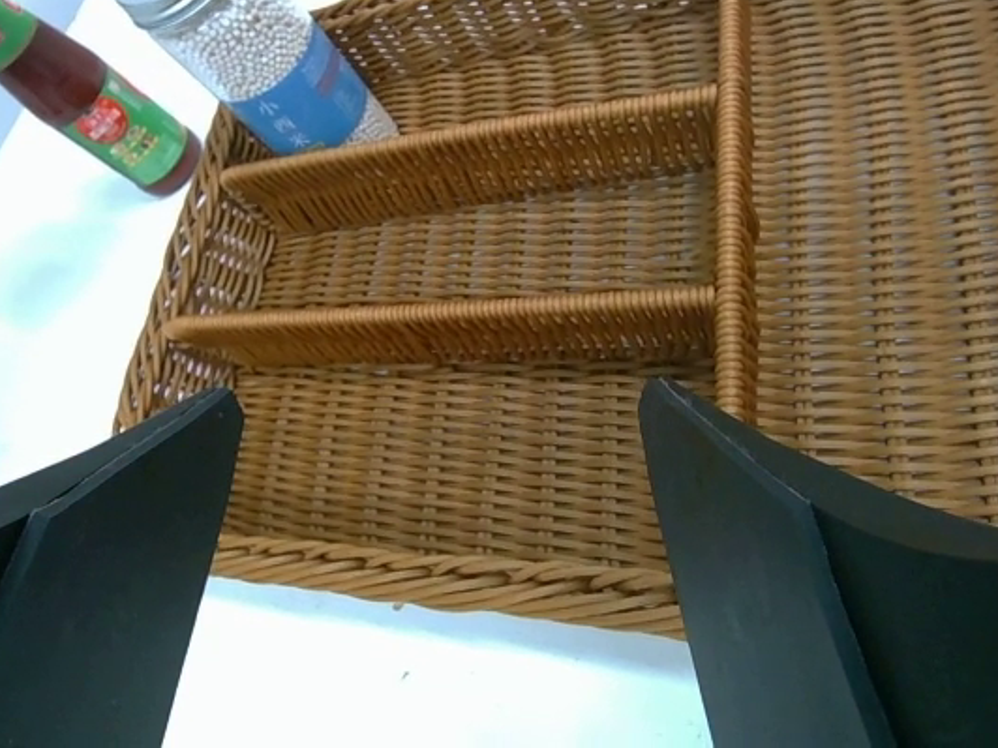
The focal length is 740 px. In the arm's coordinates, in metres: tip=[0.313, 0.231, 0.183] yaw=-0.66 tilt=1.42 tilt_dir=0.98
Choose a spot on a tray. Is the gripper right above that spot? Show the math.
Tray: pixel (424, 568)
Where the gripper would land: (640, 548)
Error right in the image ≈ -0.059 m
Error up in the image ≈ -0.010 m
Image right, in the arm's axes = (cos(yaw), sin(yaw)) = (cos(-0.66), sin(-0.66)) = (0.790, -0.613)
Image up, in the arm's axes = (-sin(yaw), cos(yaw)) = (0.613, 0.790)
Move = error right × image right + error up × image up = -0.059 × (0.790, -0.613) + (-0.010) × (0.613, 0.790) = (-0.053, 0.028) m
Target = tip + move = (0.313, 0.231) + (-0.053, 0.028) = (0.260, 0.259) m
Length of the move = √((-0.053)² + 0.028²) = 0.060 m
Lined up (within 0.02 m)? 0.060 ≥ 0.02, so no
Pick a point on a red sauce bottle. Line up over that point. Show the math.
Red sauce bottle: pixel (77, 94)
Where the gripper would land: (640, 548)
Error right in the image ≈ -0.271 m
Error up in the image ≈ 0.268 m
Image right, in the arm's axes = (cos(yaw), sin(yaw)) = (cos(-0.66), sin(-0.66)) = (0.790, -0.613)
Image up, in the arm's axes = (-sin(yaw), cos(yaw)) = (0.613, 0.790)
Move = error right × image right + error up × image up = -0.271 × (0.790, -0.613) + 0.268 × (0.613, 0.790) = (-0.050, 0.378) m
Target = tip + move = (0.313, 0.231) + (-0.050, 0.378) = (0.263, 0.609) m
Length of the move = √((-0.050)² + 0.378²) = 0.381 m
Lined up already (within 0.02 m)? 0.381 ≥ 0.02, so no
